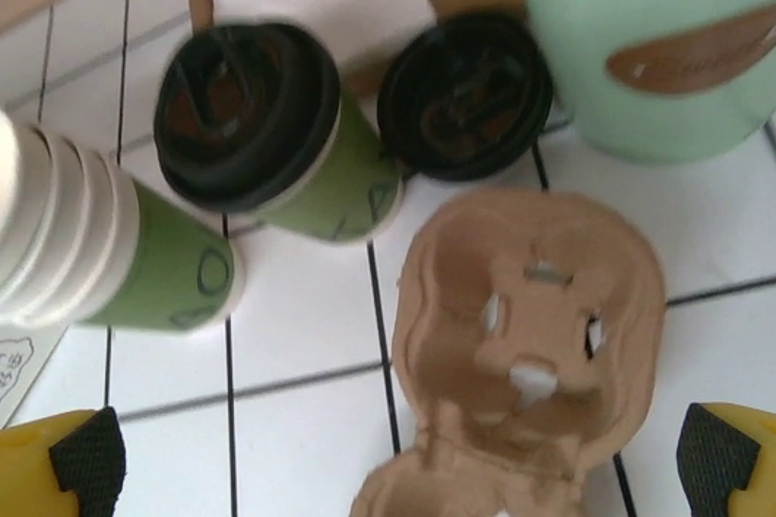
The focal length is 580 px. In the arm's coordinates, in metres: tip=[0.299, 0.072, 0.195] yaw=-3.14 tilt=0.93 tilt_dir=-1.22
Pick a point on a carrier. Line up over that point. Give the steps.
Carrier: pixel (525, 336)
Going straight down, the gripper lands at: (559, 448)
Gap right in the picture ≈ -0.014 m
Gap up in the picture ≈ 0.048 m
Picture right, in the arm's axes = (cos(yaw), sin(yaw)) = (cos(-3.14), sin(-3.14)) = (-1.000, -0.002)
Picture up, in the arm's axes = (-sin(yaw), cos(yaw)) = (0.002, -1.000)
Move = gap right × picture right + gap up × picture up = -0.014 × (-1.000, -0.002) + 0.048 × (0.002, -1.000) = (0.014, -0.048) m
Target = tip + move = (0.299, 0.072) + (0.014, -0.048) = (0.313, 0.024) m
Distance to move = √(0.014² + (-0.048)²) = 0.050 m
Already lined up (within 0.02 m)? 0.050 ≥ 0.02, so no
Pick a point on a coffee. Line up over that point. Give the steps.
Coffee: pixel (257, 130)
Going straight down, the gripper lands at: (559, 448)
Gap right in the picture ≈ -0.084 m
Gap up in the picture ≈ 0.114 m
Picture right, in the arm's axes = (cos(yaw), sin(yaw)) = (cos(-3.14), sin(-3.14)) = (-1.000, -0.002)
Picture up, in the arm's axes = (-sin(yaw), cos(yaw)) = (0.002, -1.000)
Move = gap right × picture right + gap up × picture up = -0.084 × (-1.000, -0.002) + 0.114 × (0.002, -1.000) = (0.084, -0.114) m
Target = tip + move = (0.299, 0.072) + (0.084, -0.114) = (0.383, -0.042) m
Distance to move = √(0.084² + (-0.114)²) = 0.142 m
Already lined up (within 0.02 m)? 0.142 ≥ 0.02, so no
